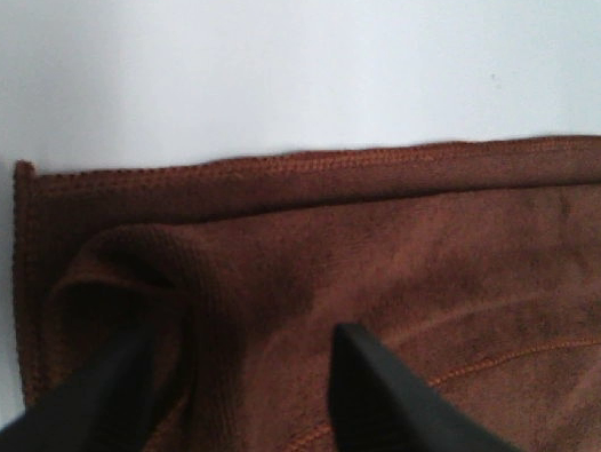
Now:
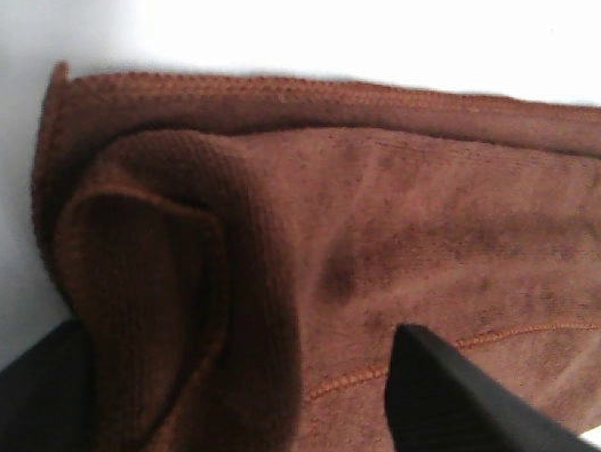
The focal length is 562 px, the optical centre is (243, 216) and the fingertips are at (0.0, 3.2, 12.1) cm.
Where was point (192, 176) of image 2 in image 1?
[157, 264]
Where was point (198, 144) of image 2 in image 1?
[161, 238]
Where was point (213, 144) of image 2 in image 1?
[174, 238]
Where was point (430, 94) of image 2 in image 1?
[380, 151]
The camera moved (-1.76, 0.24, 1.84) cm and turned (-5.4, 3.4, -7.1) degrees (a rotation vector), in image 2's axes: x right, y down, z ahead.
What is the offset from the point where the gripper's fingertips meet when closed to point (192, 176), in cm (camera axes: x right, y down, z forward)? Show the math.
Same point in image 1: (157, 264)
Lens distortion: small
Corrected for the turn = (157, 264) rotated by (5.4, -3.4, 7.1) degrees = (121, 198)
Shift in x = 121 − 192 = -71 px
Pixels from centre = 121 − 243 = -122 px
Depth = (focal length × move right − pixels from centre × move ahead) ÷ shift = (562 × (-1.76) − (-122) × 1.84) ÷ (-71) = (-989.12 − (-224.48)) ÷ (-71) = -764.64 ÷ (-71) = 10.8 cm
Right of the camera = (x − centre x) × depth ÷ focal length = (192 − 243) × 10.8 ÷ 562 = -1.0 cm
Down from the camera = (y − centre y) × depth ÷ focal length = (176 − 216) × 10.8 ÷ 562 = -0.8 cm
Offset = (right, down, depth) − fingertips = (-1.0, -0.8, 10.8) − (0.0, 3.2, 12.1) = (-1.0, -4.0, -1.3) cm
Would closing now pinch that exact spot? no
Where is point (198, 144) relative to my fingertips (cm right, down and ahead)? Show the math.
Same point in image 1: (161, 238)
Lens distortion: small
Corrected for the turn = (161, 238) rotated by (5.4, -3.4, 7.1) degrees = (128, 173)
Shift in x = 128 − 198 = -70 px
Pixels from centre = 128 − 243 = -115 px
Depth = (focal length × move right − pixels from centre × move ahead) ÷ shift = (562 × (-1.76) − (-115) × 1.84) ÷ (-70) = (-989.12 − (-211.6)) ÷ (-70) = -777.52 ÷ (-70) = 11.1 cm
Right of the camera = (x − centre x) × depth ÷ focal length = (198 − 243) × 11.1 ÷ 562 = -0.9 cm
Down from the camera = (y − centre y) × depth ÷ focal length = (144 − 216) × 11.1 ÷ 562 = -1.4 cm
Offset = (right, down, depth) − fingertips = (-0.9, -1.4, 11.1) − (0.0, 3.2, 12.1) = (-0.9, -4.6, -1.0) cm
Would closing now pinch that exact spot? no
